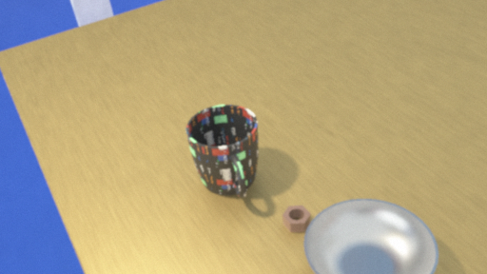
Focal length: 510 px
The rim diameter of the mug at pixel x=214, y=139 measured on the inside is 3.6 inches.
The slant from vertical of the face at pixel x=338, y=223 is 39 deg.
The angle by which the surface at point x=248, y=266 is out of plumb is 90 deg.
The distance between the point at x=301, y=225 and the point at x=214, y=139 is 7.7 inches.
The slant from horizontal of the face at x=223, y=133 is 85 deg.
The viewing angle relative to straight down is 52 deg.
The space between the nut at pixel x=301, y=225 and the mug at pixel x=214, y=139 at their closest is 2.2 inches.
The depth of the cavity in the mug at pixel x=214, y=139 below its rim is 3.7 inches.
